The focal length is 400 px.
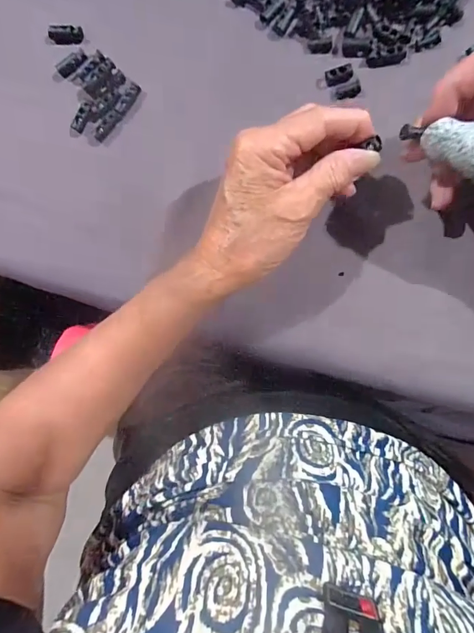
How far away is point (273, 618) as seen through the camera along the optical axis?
186 mm

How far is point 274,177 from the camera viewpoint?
0.222 m

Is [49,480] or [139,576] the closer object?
[139,576]

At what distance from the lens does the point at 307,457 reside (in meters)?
0.283

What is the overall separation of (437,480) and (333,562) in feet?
0.441

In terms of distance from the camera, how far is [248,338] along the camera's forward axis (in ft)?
1.025

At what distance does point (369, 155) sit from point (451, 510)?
0.259 meters

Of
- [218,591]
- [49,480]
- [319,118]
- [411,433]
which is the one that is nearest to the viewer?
[218,591]

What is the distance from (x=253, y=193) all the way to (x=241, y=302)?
104 millimetres

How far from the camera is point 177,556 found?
211mm

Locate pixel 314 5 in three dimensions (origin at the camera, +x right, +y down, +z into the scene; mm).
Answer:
(55, -219, 282)

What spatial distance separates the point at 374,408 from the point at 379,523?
11.2 cm

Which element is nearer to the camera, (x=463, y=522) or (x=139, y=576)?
(x=139, y=576)

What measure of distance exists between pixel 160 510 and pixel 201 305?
0.523ft

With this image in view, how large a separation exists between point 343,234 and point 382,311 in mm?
62

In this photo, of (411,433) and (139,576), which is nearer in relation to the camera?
(139,576)

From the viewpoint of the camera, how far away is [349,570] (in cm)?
21.7

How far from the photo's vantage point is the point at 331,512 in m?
0.253

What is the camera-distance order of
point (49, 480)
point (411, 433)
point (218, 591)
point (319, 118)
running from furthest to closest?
point (411, 433) > point (49, 480) > point (319, 118) > point (218, 591)

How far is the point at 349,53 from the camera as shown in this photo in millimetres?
282

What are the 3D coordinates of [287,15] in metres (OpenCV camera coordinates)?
(0.036, -0.213, 0.283)

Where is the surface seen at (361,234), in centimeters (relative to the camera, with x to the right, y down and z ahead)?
(8.7, -5.8, 28.1)

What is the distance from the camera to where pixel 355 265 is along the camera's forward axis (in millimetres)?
283
